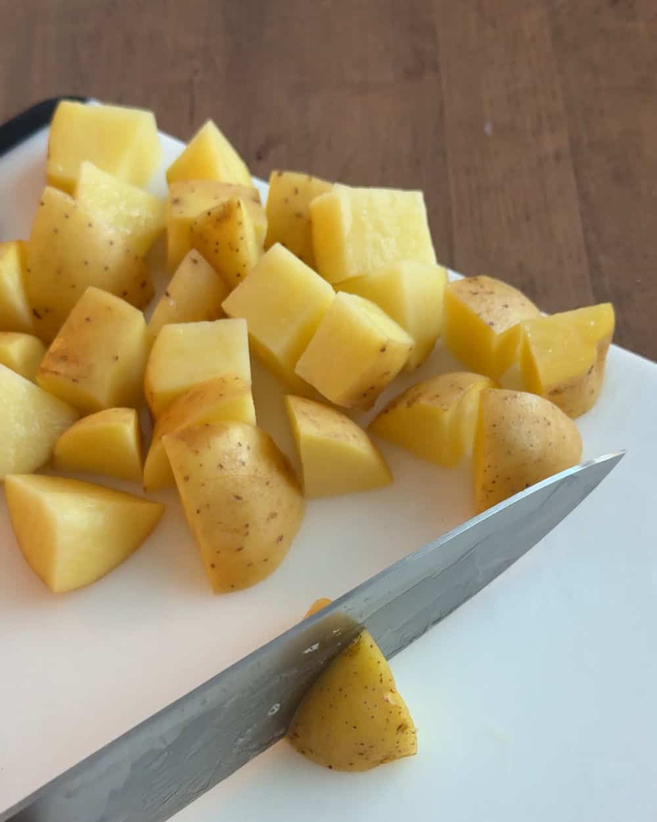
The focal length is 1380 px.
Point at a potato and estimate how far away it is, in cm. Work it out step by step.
Position in the image: (235, 500)
Opposite edges: (212, 422), (261, 579)
Size in the image = √((261 - 212)² + (579 - 422)²) = 164 px
Physical size ≈ 3.7 cm
Depth = focal length × physical size / size in the image = 1380 × 3.7 / 164 = 31.1 cm
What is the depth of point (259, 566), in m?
0.314
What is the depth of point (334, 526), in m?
0.326
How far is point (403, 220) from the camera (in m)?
0.350
